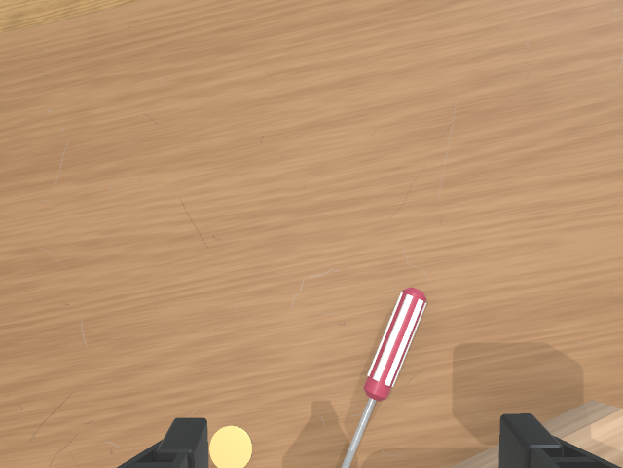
what depth is the screwdriver at <389, 357> at
Answer in centimeters.
=> about 28.8cm
How far does the coin at <231, 448> lie from the point of view of this shot? Answer in centimeters.
=> about 30.1cm
How far is the point at <387, 165> from where the picture was taken? Answer in centimeters.
=> about 32.3cm
Is it more than 20cm from the camera to the point at <217, 409>? True or false?
=> true
The point at <146, 97> vs the point at <444, 295>: how much deeper into the scene is the first? Answer in centimeters.
=> about 4.8cm
depth from camera for the point at <288, 119>
Answer in centimeters.
=> about 33.6cm
Depth reading at the point at <435, 341>? Answer in centimeters.
=> about 30.0cm
